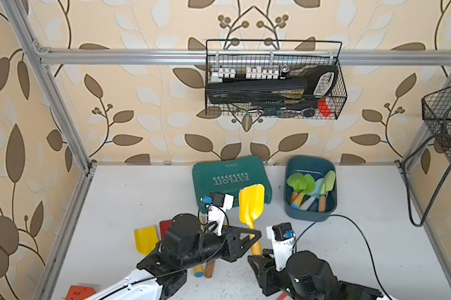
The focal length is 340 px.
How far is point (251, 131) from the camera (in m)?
1.159
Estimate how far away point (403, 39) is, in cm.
91.1
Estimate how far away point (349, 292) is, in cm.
58.4
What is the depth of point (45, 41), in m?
0.921
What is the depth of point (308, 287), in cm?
57.4
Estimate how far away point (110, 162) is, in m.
1.261
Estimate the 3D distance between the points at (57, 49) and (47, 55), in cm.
3.4
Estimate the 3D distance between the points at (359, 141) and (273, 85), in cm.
51.7
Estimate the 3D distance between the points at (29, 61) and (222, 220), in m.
0.721
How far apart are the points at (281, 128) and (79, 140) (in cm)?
70.5
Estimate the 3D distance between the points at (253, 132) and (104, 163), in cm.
56.9
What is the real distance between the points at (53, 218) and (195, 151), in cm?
52.3
